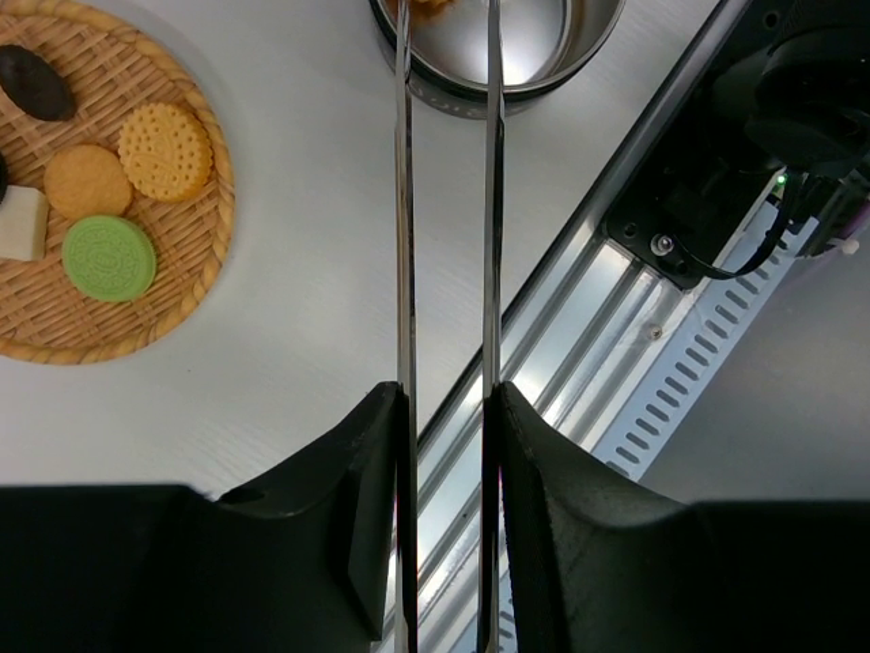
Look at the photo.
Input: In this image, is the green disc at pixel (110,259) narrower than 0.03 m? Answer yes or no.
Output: No
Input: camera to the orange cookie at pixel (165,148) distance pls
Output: Approximately 0.26 m.
